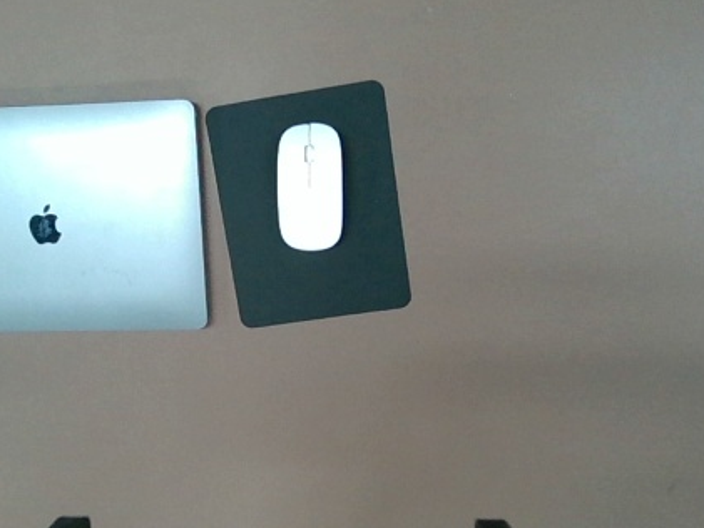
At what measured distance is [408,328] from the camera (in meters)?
0.62

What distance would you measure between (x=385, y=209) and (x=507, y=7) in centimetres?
20.3

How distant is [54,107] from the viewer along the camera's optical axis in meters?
0.59

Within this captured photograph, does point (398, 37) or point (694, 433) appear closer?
point (398, 37)

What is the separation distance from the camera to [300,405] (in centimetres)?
62.7

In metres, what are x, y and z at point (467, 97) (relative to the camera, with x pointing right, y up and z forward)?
(0.102, 0.147, 0.593)

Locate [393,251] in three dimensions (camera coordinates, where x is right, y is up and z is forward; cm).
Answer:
(3.8, 1.1, 60.9)

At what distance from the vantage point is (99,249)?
603 mm

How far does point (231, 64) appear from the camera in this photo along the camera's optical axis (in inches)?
23.29

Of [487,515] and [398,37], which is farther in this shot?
[487,515]

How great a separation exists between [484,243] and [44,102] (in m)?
0.43

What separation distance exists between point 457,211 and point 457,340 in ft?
0.40

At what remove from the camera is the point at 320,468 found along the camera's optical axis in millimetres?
634

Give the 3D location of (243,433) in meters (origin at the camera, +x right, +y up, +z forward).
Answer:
(-0.108, -0.169, 0.631)

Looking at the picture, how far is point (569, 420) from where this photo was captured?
0.63m

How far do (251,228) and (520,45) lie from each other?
28.9 centimetres

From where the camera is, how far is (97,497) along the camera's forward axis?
64.1 cm

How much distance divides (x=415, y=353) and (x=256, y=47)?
1.039 ft

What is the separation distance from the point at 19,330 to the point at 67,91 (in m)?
0.23

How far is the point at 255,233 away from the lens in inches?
23.98
